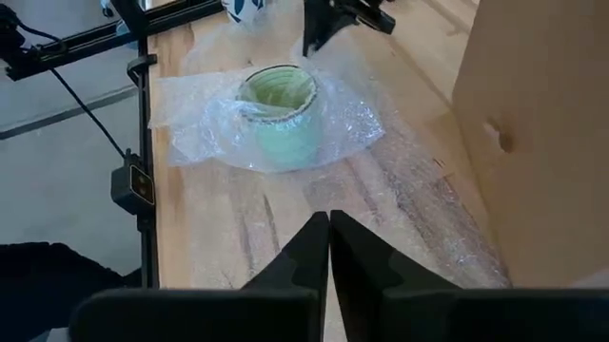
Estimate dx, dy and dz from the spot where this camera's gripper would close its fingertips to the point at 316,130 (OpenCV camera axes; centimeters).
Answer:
(0.5, -6.3, 23.0)

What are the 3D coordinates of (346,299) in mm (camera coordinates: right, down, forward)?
(12, 34, 82)

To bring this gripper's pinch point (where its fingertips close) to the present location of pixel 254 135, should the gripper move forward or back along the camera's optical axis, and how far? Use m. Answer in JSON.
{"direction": "forward", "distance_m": 0.208}

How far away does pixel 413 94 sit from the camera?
43.7 centimetres

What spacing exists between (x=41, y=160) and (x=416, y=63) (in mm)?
2004

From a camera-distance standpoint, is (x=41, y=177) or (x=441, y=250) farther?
(x=41, y=177)

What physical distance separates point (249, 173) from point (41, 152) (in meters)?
1.905

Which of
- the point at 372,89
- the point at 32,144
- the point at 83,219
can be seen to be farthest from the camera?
the point at 32,144

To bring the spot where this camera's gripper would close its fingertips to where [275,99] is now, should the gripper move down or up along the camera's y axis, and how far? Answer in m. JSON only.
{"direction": "up", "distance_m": 0.100}

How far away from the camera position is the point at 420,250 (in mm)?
315

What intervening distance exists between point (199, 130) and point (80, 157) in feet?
5.498

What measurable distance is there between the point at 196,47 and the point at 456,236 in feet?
1.826

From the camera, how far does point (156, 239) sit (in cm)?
37.5

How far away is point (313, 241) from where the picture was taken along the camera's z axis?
0.255 feet

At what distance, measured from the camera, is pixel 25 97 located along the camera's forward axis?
6.713ft

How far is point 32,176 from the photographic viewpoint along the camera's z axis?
161.3 centimetres

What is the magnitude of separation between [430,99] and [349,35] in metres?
0.203

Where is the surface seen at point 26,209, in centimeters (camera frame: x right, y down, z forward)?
(-134.4, 18.6, 149.3)

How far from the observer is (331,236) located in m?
0.088

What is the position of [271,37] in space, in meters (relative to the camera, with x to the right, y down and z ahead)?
(-0.056, -0.251, 0.576)

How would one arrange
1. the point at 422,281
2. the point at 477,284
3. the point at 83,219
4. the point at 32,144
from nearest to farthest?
the point at 422,281 < the point at 477,284 < the point at 83,219 < the point at 32,144

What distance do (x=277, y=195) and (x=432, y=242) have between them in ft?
0.597

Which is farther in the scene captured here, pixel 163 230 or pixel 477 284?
pixel 163 230

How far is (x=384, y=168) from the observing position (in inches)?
14.80

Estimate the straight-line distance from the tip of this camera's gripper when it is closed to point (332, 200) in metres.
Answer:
0.256

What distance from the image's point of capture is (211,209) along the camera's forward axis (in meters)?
0.385

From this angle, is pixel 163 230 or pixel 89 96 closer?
pixel 163 230
